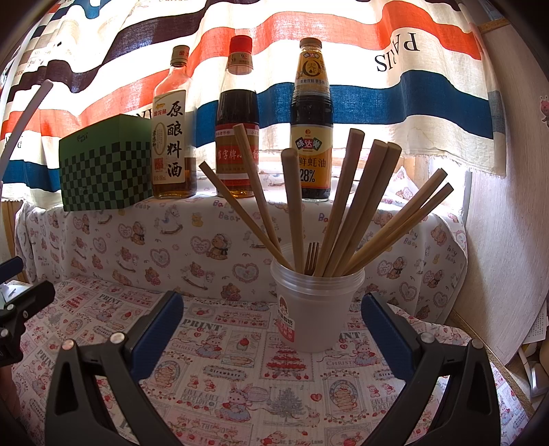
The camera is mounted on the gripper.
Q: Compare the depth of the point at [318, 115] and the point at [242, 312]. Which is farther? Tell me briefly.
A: Probably the point at [242, 312].
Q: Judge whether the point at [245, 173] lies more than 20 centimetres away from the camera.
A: Yes.
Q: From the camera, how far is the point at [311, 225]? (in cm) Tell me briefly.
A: The camera is 25.8 centimetres from the point at [311, 225].
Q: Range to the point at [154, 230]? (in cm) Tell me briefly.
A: Roughly 26.8 centimetres from the viewpoint.
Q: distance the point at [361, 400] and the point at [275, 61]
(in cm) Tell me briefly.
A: About 43.4 centimetres, straight-line.
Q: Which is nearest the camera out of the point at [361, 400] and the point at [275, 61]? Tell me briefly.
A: Looks like the point at [361, 400].
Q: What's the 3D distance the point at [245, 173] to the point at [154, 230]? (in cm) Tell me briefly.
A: My estimate is 15.4 centimetres.
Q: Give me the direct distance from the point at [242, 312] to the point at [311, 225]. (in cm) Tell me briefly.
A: That's roughly 14.9 centimetres.
